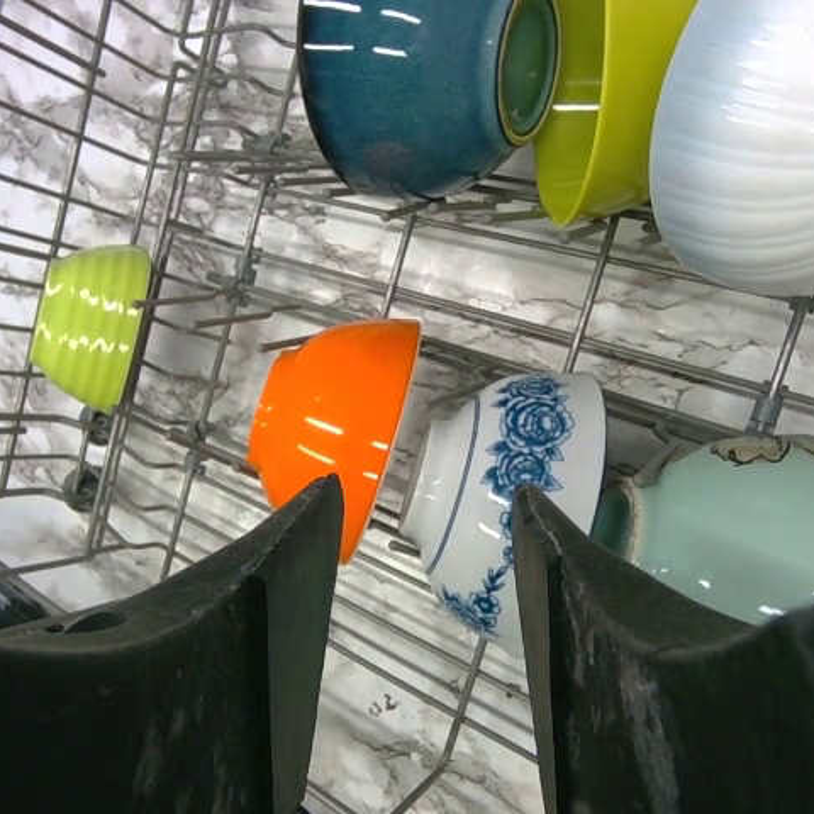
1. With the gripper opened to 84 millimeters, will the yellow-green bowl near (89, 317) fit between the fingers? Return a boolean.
true
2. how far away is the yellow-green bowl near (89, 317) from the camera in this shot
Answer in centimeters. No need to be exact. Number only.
36
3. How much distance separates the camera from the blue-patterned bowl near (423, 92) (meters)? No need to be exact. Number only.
0.24
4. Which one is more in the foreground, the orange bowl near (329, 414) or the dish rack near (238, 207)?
orange bowl
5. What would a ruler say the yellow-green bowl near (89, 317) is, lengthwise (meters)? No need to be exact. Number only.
0.09
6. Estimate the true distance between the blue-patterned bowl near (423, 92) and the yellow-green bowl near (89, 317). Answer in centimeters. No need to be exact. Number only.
23
